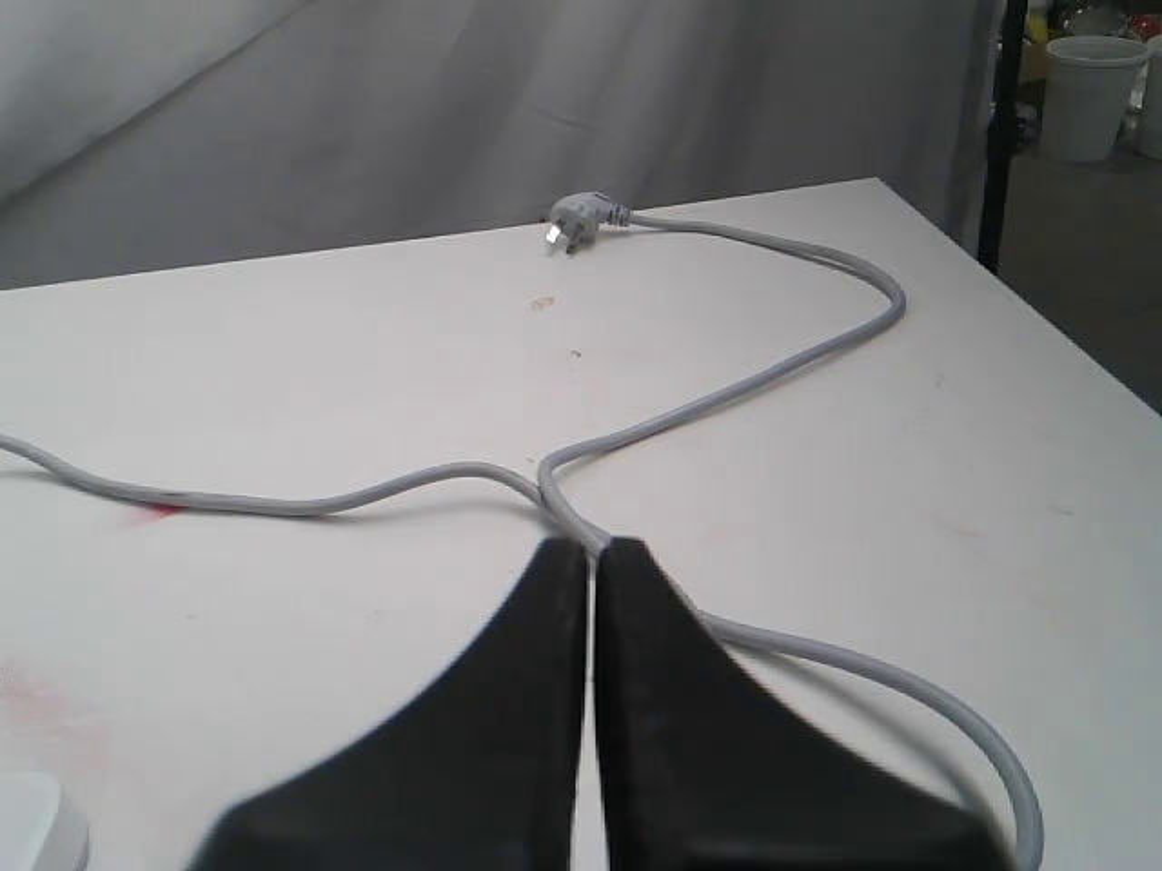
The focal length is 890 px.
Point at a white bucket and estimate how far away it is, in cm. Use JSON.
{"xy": [1092, 68], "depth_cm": 252.6}
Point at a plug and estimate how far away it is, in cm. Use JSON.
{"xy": [578, 213], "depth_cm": 62.3}
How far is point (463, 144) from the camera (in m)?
0.92
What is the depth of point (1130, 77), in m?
2.54
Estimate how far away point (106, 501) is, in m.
0.42
